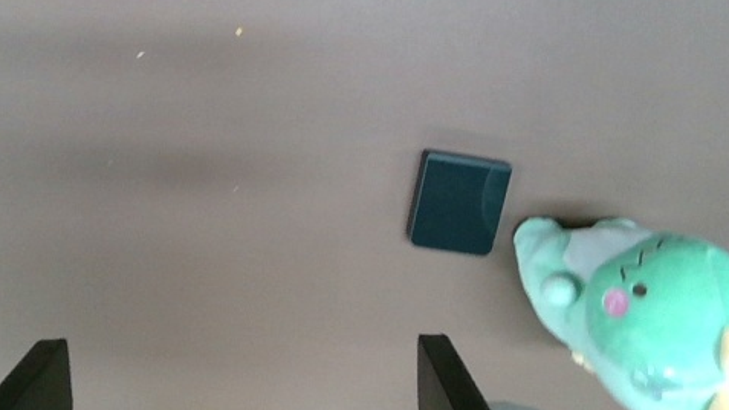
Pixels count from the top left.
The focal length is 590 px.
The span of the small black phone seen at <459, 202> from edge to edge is 77 mm.
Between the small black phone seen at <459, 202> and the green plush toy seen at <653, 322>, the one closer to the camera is the green plush toy.
